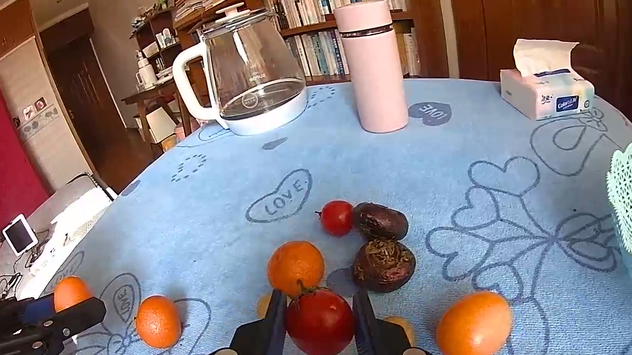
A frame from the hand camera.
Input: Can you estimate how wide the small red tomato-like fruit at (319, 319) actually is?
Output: About 2.6 centimeters.
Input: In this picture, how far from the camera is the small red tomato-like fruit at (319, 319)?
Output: About 11.2 centimeters.
